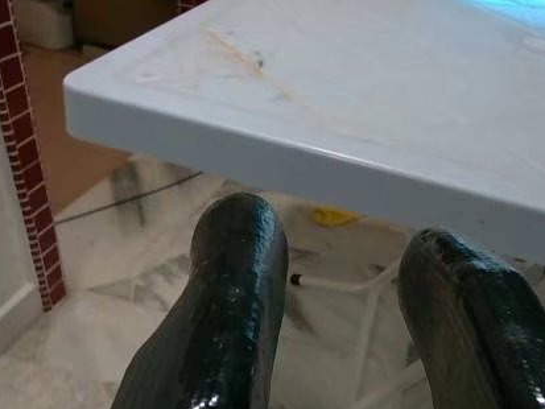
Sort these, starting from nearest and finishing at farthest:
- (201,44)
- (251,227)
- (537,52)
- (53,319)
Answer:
(251,227)
(201,44)
(537,52)
(53,319)

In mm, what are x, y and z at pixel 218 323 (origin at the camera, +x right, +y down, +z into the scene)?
(-6, 14, 65)

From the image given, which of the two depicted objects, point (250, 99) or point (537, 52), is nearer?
point (250, 99)

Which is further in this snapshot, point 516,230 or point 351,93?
point 351,93

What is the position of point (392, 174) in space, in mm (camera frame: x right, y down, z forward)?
(79, -20, 349)

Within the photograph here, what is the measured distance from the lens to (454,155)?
375 mm

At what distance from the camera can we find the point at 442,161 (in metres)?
0.365

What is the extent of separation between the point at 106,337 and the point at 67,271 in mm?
226

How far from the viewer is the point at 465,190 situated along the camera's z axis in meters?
0.339

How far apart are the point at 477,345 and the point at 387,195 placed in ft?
0.977

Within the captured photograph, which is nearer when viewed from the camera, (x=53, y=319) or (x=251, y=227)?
(x=251, y=227)

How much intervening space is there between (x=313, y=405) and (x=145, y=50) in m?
0.769

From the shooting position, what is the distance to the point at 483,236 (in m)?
0.346

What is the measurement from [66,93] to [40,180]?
669 mm

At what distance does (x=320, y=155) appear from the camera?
361mm

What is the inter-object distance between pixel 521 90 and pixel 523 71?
2.33 inches

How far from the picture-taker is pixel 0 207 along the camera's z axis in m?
0.975

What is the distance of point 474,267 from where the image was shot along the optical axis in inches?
2.98

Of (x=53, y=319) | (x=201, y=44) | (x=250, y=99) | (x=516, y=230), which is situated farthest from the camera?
(x=53, y=319)

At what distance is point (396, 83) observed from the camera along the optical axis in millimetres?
472

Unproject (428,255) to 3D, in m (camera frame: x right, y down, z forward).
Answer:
(0.027, 0.009, 0.091)

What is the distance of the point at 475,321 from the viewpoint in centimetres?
6.8

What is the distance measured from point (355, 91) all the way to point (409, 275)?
1.205 ft
